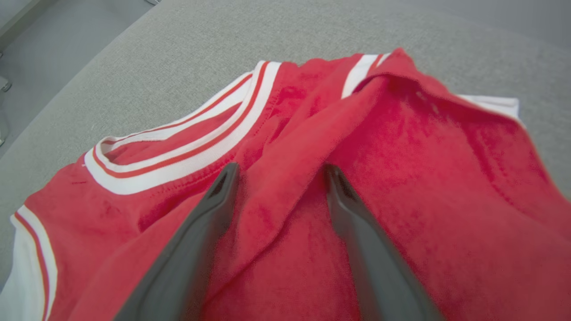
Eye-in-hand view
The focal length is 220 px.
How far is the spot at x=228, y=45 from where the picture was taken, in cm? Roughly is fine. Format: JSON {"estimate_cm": 21}
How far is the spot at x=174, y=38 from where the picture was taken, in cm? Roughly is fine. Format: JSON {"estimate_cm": 24}
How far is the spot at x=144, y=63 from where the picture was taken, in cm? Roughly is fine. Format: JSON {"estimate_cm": 23}
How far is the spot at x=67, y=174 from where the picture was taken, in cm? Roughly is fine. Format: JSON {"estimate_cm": 17}
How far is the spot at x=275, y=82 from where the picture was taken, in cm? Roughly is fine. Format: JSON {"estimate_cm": 17}
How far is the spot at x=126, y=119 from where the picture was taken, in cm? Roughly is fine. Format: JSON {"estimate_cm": 19}
